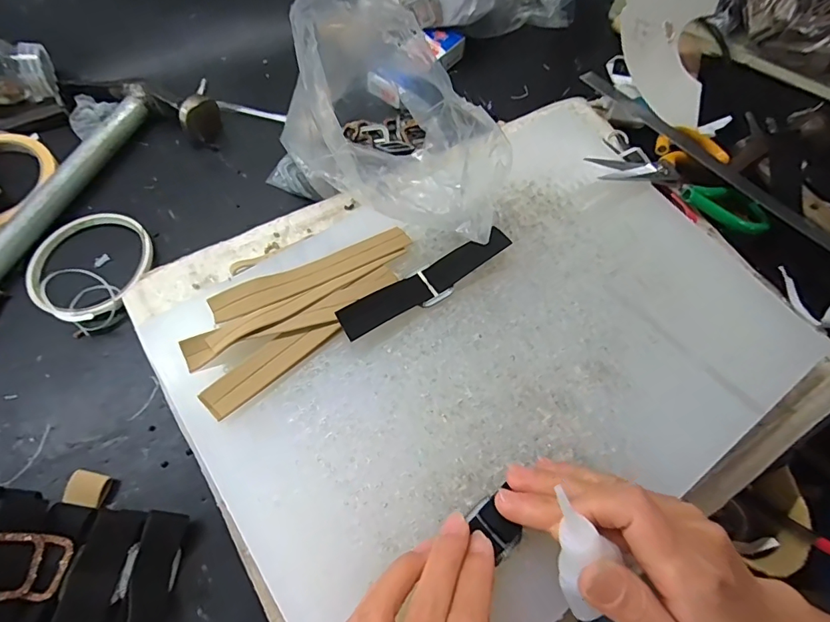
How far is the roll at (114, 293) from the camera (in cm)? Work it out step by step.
Opposite edges: (122, 214), (55, 317)
True span ≈ 8.7 cm
Span in pixels = √((122 - 55)² + (317 - 214)²) = 123 px
Focal length ≈ 460 px
Distance = focal length · true span / span in pixels = 460 · 8.7 / 123 = 32.5 cm
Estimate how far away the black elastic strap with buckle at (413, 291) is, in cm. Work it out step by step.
Opposite edges: (344, 329), (510, 239)
True span ≈ 12.0 cm
Span in pixels = √((510 - 344)² + (329 - 239)²) = 189 px
Distance = focal length · true span / span in pixels = 460 · 12.0 / 189 = 29.2 cm
